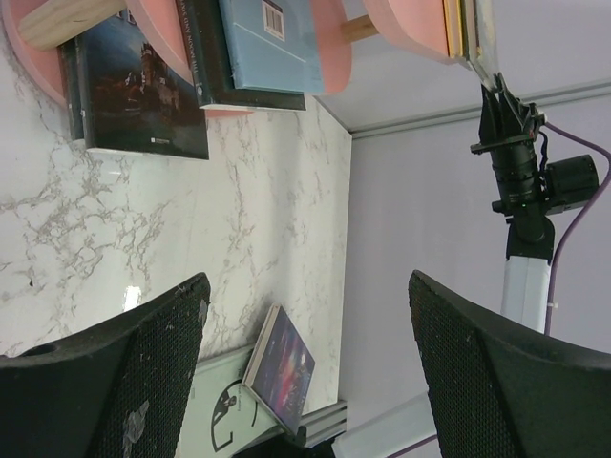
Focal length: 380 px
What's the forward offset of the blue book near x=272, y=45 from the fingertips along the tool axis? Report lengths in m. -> approx. 0.273 m
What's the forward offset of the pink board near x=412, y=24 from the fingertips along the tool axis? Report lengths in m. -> approx. 0.203 m
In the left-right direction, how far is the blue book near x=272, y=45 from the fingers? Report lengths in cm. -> left by 3.4 cm
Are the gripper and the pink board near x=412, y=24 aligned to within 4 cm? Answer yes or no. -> no
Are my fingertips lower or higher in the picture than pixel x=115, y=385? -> higher
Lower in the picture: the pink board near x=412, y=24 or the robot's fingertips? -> the robot's fingertips
